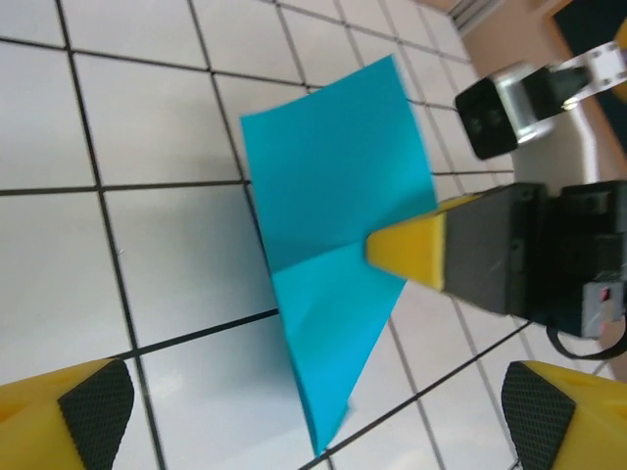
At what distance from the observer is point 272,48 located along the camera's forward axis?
0.368 m

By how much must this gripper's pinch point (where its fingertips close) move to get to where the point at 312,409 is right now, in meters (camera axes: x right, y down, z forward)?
(-0.001, 0.048, 0.090)

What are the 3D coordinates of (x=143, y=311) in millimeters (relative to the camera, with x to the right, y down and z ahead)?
(-97, 43, 222)

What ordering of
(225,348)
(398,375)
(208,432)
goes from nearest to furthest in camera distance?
(208,432) < (225,348) < (398,375)

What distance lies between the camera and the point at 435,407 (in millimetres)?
327

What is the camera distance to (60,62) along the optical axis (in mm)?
245

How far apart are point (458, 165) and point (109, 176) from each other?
1.347 feet

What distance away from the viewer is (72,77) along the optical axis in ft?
0.805

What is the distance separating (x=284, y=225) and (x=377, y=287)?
5.7 centimetres

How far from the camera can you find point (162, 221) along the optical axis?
9.73 inches

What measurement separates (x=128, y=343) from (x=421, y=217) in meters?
0.170

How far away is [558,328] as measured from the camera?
168 mm

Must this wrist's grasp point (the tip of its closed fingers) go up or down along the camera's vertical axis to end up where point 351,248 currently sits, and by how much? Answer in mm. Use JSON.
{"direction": "up", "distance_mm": 29}

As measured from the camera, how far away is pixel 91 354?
0.658ft

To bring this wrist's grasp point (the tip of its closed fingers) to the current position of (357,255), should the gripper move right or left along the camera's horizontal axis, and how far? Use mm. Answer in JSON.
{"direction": "right", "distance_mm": 21}

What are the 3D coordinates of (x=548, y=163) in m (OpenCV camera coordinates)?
(0.124, -0.039, 0.202)

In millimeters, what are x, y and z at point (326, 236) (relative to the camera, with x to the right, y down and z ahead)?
(8, 0, 194)

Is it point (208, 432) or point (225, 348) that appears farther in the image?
point (225, 348)

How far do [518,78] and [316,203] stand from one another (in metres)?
0.115

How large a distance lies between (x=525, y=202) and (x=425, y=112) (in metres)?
0.348

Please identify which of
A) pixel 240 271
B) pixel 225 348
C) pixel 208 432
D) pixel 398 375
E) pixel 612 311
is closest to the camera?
pixel 612 311

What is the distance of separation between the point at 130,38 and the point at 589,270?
1.045ft

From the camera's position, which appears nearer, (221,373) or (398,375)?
(221,373)

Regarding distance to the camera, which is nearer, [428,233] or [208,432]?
[428,233]

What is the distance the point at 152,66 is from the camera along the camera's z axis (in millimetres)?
283

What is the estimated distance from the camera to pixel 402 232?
0.181m

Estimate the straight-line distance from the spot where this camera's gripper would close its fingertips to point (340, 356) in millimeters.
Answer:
96
